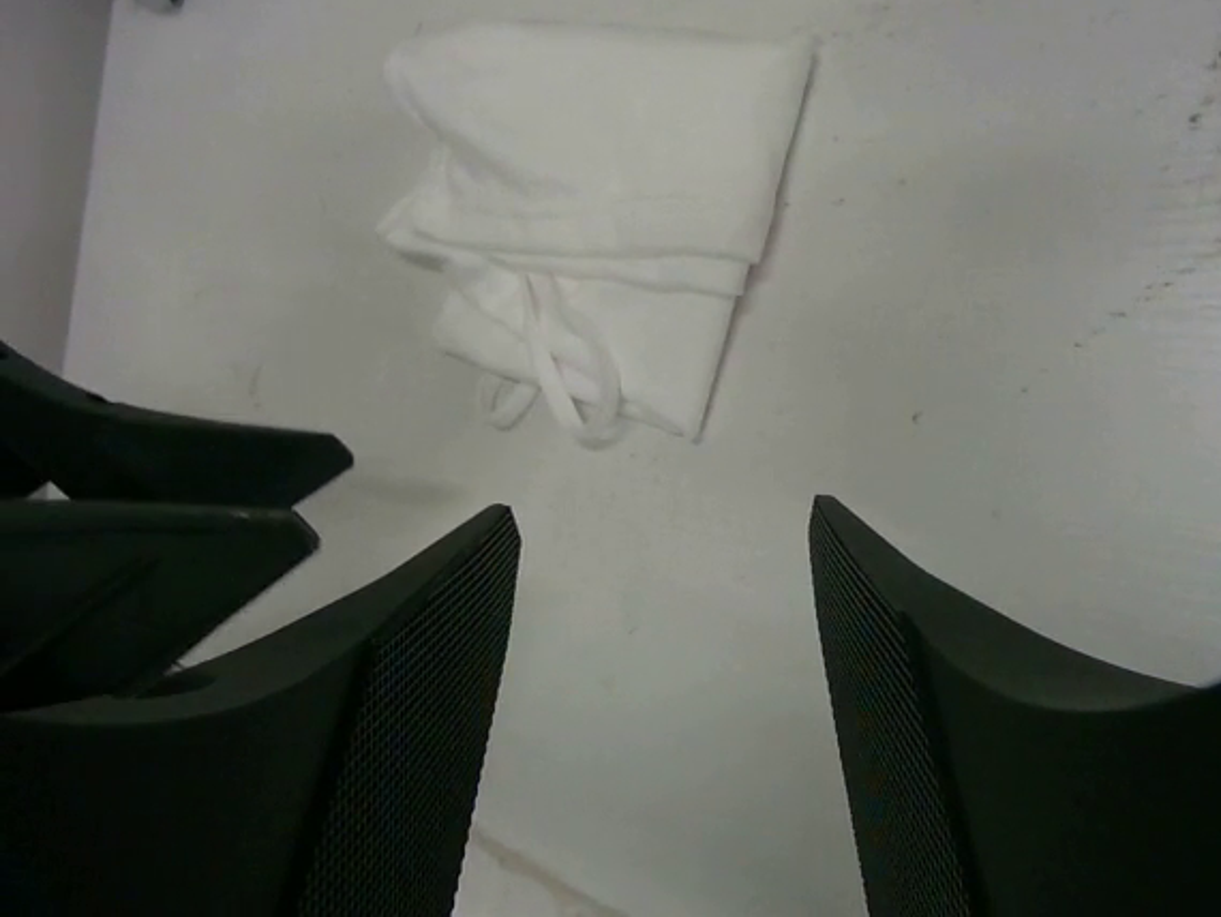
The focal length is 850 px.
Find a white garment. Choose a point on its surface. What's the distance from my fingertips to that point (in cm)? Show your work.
Where the fingertips would meet: at (660, 520), depth ≈ 14.9 cm
White garment: at (592, 200), depth ≈ 28.6 cm
Ahead = object depth − fingertip depth = 28.6 − 14.9 = 13.7 cm
Right of the fingertips ≈ -2.8 cm
Down from the fingertips ≈ -9.0 cm
Distance = √(ahead² + right² + down²) = √(13.7² + (-2.8)² + (-9.0)²) = 16.6 cm
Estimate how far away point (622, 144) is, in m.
0.279
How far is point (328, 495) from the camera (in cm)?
39.9
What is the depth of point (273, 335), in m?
0.442
